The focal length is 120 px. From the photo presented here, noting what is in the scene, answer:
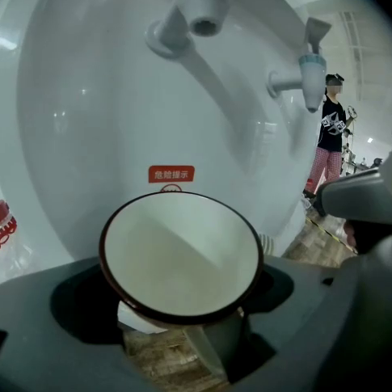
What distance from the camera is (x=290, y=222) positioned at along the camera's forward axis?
186 mm

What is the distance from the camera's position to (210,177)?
0.10 m

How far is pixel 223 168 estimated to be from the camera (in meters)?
0.10

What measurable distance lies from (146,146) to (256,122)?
95mm

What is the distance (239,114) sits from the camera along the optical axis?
82 mm

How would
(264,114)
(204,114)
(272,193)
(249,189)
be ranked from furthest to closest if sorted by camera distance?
(272,193) → (249,189) → (264,114) → (204,114)

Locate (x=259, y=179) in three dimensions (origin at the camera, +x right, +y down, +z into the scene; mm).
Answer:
(71, -17, 130)

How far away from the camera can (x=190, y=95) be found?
0.06 metres

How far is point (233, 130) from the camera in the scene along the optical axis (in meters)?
0.09

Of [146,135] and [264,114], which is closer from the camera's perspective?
[146,135]

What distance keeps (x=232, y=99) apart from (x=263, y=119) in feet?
0.13

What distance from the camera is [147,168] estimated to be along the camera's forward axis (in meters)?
0.07

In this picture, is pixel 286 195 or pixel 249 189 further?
pixel 286 195

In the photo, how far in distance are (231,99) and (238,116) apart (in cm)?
1.5

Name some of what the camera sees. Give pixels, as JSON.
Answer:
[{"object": "white plastic tap", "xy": [202, 0]}]

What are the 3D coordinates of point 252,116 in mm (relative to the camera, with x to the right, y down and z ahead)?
(48, -66, 88)

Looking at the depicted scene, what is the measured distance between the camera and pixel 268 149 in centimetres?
11.5

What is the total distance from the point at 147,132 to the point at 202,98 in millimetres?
41
